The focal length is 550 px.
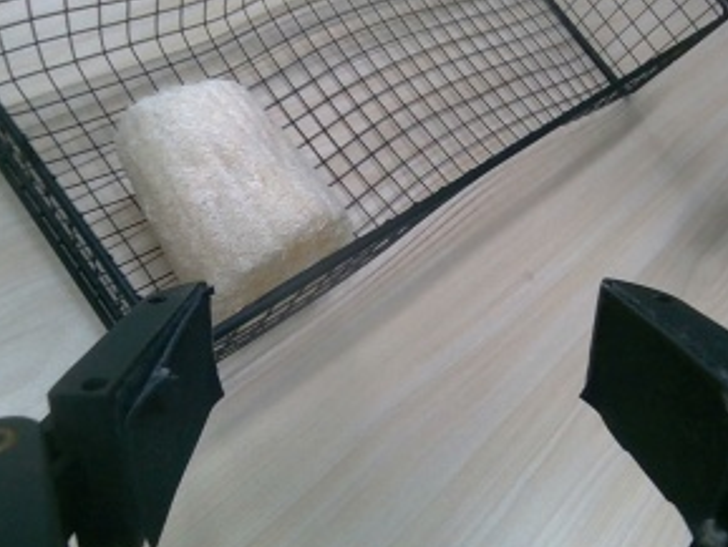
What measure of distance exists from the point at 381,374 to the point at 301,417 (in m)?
0.042

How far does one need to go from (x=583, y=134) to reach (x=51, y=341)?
32.0cm

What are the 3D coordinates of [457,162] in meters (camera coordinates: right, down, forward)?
(0.051, -0.061, 0.303)

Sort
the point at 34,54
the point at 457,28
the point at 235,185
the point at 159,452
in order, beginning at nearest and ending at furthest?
the point at 159,452
the point at 235,185
the point at 34,54
the point at 457,28

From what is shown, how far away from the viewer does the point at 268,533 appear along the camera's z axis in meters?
0.201

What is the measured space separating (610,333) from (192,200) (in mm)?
133

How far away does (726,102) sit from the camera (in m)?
0.435

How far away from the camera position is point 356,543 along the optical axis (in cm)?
21.2

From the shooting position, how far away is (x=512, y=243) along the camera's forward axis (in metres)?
0.298

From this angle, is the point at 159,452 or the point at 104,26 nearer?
the point at 159,452

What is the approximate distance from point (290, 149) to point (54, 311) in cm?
10.7

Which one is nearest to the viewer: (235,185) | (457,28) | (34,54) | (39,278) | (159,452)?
(159,452)

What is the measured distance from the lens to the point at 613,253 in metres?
0.326

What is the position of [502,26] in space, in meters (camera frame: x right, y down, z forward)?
(0.091, -0.162, 0.362)

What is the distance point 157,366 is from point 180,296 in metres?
0.017

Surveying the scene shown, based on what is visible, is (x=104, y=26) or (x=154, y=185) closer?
(x=154, y=185)

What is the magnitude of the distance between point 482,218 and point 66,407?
0.843ft

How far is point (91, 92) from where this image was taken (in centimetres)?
23.5

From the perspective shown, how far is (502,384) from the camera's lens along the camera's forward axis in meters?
0.264

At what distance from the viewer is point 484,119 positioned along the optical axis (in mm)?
324

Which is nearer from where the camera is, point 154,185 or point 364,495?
point 154,185

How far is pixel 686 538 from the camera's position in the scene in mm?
270

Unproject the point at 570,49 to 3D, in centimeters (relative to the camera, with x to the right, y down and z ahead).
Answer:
(14.3, -15.5, 38.3)
